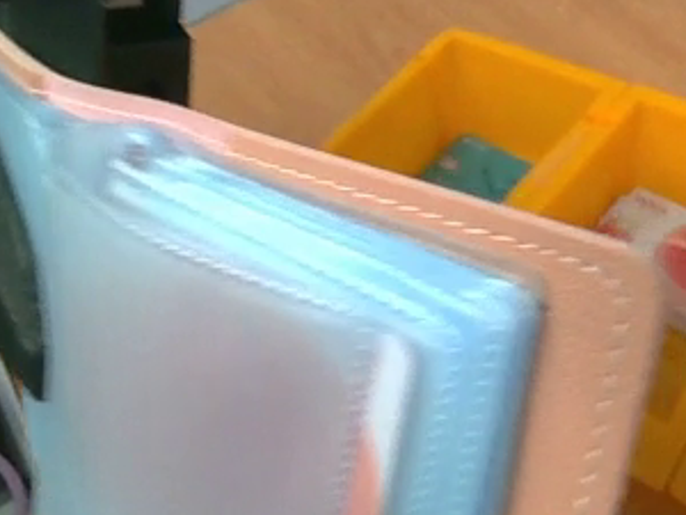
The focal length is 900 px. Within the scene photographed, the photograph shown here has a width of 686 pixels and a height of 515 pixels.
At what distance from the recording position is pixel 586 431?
8.8cm

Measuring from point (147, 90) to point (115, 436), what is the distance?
4.65 inches

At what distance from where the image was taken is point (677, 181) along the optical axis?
0.485m

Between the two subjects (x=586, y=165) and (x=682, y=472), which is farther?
(x=586, y=165)

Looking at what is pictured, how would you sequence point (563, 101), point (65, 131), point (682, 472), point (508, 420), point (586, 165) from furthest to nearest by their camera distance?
point (563, 101)
point (586, 165)
point (682, 472)
point (65, 131)
point (508, 420)

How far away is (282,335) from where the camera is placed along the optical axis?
101 millimetres

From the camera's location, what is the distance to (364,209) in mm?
99

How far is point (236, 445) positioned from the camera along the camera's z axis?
109 mm

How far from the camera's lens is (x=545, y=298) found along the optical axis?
0.290 ft

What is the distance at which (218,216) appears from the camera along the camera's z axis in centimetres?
10.6

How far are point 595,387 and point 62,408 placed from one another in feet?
0.285

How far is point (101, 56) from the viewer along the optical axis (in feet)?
0.603

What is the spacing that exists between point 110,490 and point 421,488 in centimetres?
5.5

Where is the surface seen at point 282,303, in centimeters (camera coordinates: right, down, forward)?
(-0.7, 0.5, 10.0)

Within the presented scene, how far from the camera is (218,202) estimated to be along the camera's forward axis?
107mm

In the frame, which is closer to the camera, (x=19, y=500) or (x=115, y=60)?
(x=115, y=60)

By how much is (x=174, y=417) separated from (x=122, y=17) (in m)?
0.129

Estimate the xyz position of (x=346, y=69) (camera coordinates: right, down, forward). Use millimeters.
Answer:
(3, -135, 669)

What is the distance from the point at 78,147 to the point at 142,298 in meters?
0.024

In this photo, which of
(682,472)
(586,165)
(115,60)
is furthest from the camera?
(586,165)

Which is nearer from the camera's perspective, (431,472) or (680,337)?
(431,472)

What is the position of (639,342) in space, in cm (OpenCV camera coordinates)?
(2.8, 0.8, 8.5)

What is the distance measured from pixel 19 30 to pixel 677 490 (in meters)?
0.322
